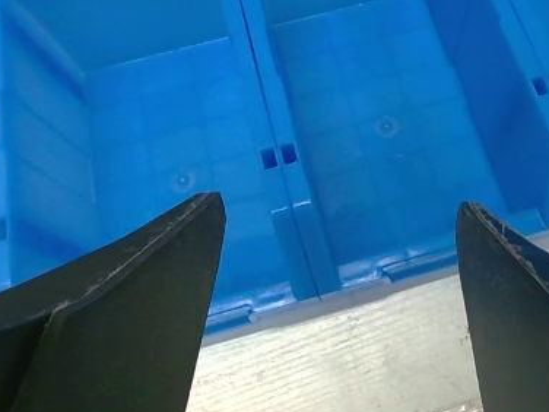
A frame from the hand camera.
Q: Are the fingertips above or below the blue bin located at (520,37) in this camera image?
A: below
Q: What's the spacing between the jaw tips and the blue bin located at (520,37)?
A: 8.5 inches
